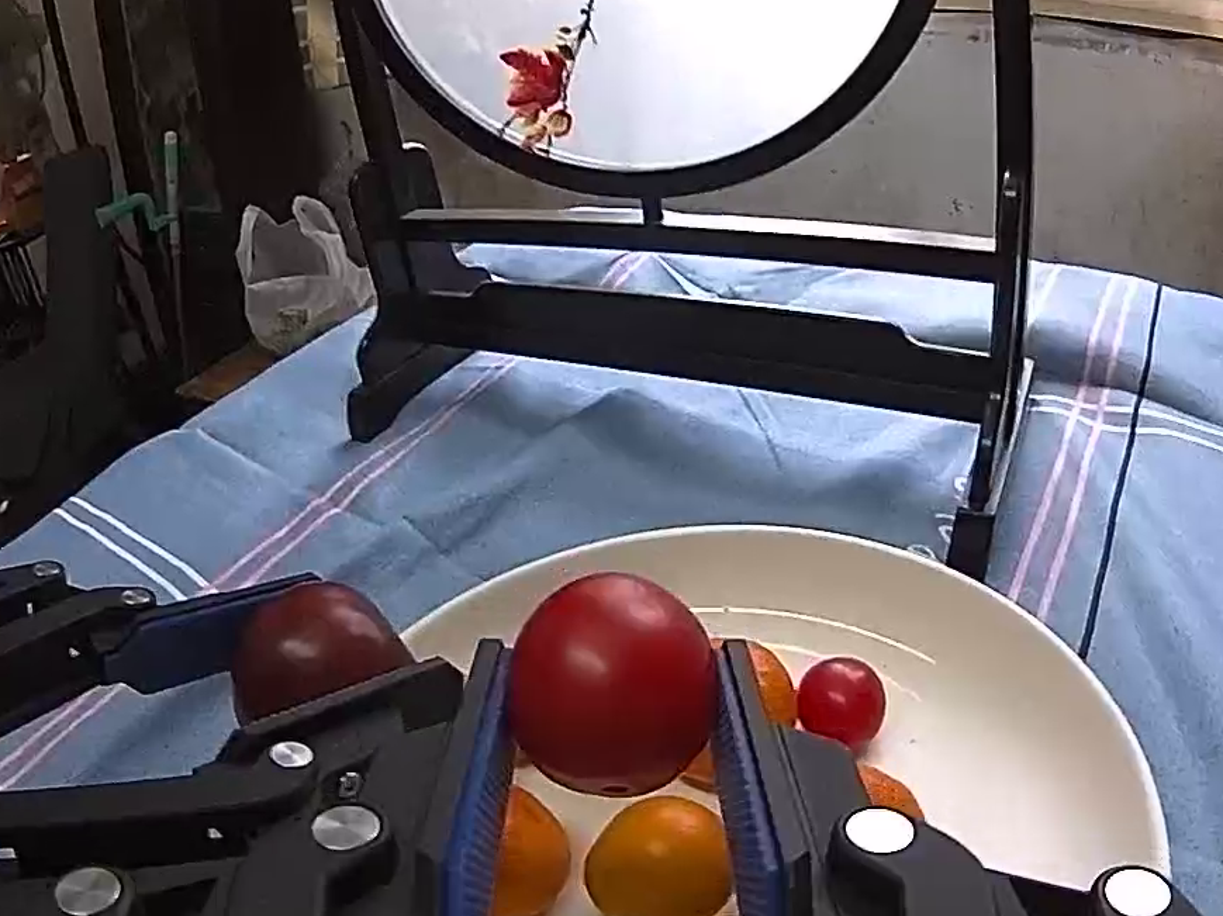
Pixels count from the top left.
(1) Raising the minimum range of a depth filter until one of the bright red round fruit at <610, 701> or the plum is dropped, which goes first?
Solution: the bright red round fruit
(2) From the camera's view, is the claim 'the bright red round fruit at <610, 701> is not right of the plum' mistaken?
Solution: yes
(3) If the two objects were actually the same size, which would look smaller in the image, the bright red round fruit at <610, 701> or the plum?
Solution: the plum
(4) To slide the plum toward the centre of the photo, which side of it should I push, left or right?
Solution: left
(5) If we cropped this photo down to only its right half, would the part of the plate at <1032, 711> still be in it?
Solution: yes
